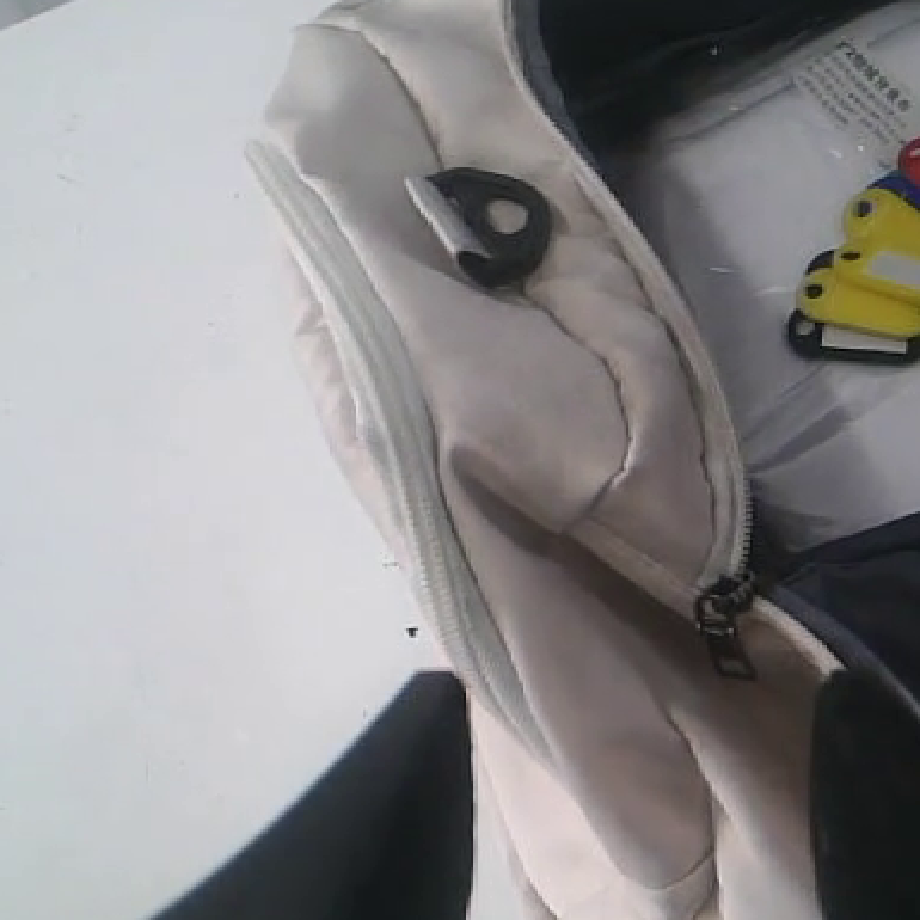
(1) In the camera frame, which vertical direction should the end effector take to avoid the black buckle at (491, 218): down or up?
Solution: down
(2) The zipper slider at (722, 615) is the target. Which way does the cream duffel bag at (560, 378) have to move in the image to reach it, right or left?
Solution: right
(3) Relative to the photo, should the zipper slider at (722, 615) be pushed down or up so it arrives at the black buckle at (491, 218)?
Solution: up
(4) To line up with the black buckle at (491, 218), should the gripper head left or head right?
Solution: left
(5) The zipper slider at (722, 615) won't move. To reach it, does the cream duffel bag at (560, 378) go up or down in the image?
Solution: down
